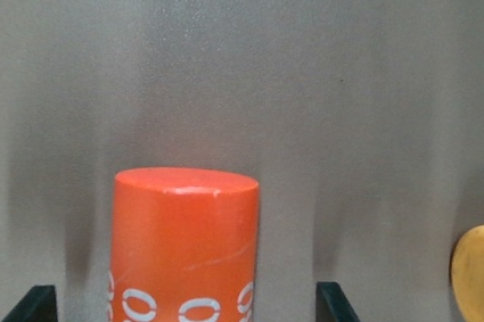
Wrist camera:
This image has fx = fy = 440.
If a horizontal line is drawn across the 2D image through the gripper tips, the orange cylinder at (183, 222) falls above it.
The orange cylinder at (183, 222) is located 5.4 centimetres from the end effector's fingertips.
